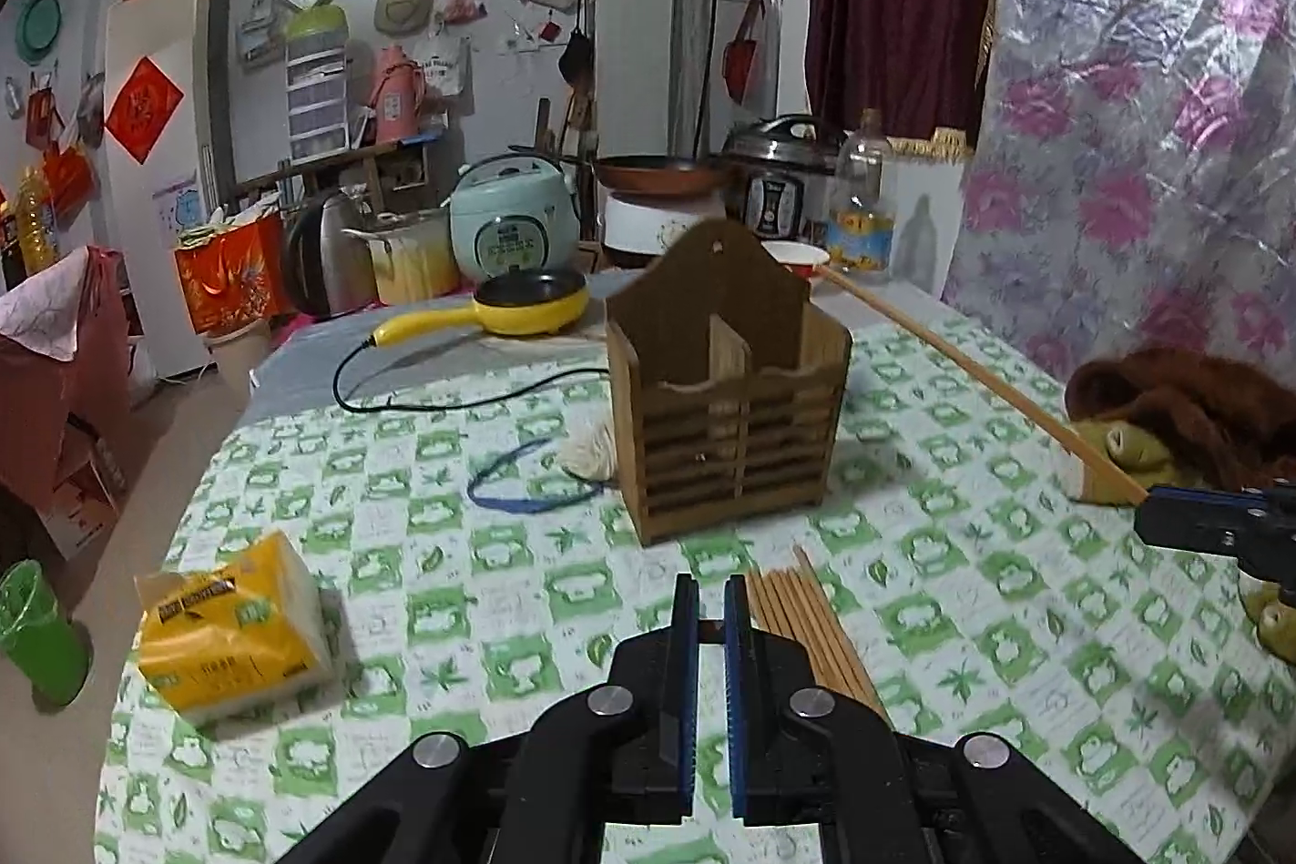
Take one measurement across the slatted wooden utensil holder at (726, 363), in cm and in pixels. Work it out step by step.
Actual size ≈ 20.0 cm
Edges: (719, 219), (743, 516)
Size in pixels = √((743 - 719)² + (516 - 219)²) = 298 px
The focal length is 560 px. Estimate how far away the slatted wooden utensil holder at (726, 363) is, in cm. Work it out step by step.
Depth = focal length × actual size / size in pixels = 560 × 20.0 / 298 = 37.6 cm
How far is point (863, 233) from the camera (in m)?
0.821
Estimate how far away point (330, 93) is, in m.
1.314
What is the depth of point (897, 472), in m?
0.447
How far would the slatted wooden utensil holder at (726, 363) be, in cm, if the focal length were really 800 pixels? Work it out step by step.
Depth = focal length × actual size / size in pixels = 800 × 20.0 / 298 = 53.7 cm
